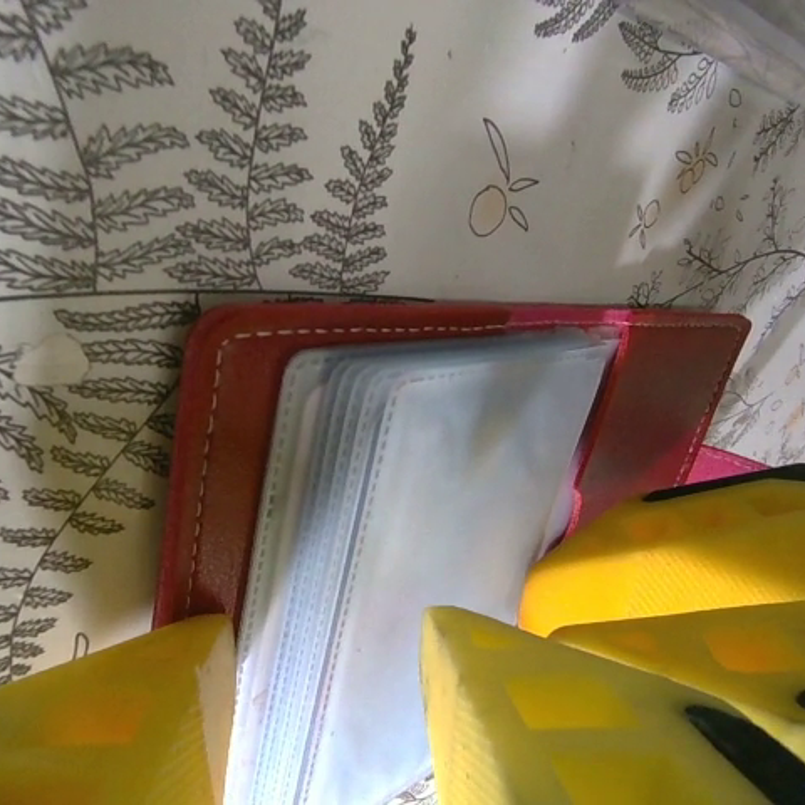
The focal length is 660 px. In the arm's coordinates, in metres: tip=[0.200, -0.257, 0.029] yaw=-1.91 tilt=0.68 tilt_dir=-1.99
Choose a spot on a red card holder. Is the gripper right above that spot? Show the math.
Red card holder: pixel (673, 361)
Where the gripper would land: (320, 635)
Error right in the image ≈ 0.108 m
Error up in the image ≈ 0.010 m
Image right, in the arm's axes = (cos(yaw), sin(yaw)) = (cos(-1.91), sin(-1.91)) = (-0.333, -0.943)
Image up, in the arm's axes = (-sin(yaw), cos(yaw)) = (0.943, -0.333)
Move = error right × image right + error up × image up = 0.108 × (-0.333, -0.943) + 0.010 × (0.943, -0.333) = (-0.027, -0.105) m
New position = tip + move = (0.200, -0.257) + (-0.027, -0.105) = (0.173, -0.362) m
Length of the move = √((-0.027)² + (-0.105)²) = 0.108 m
Lined up (within 0.02 m)? 0.108 ≥ 0.02, so no
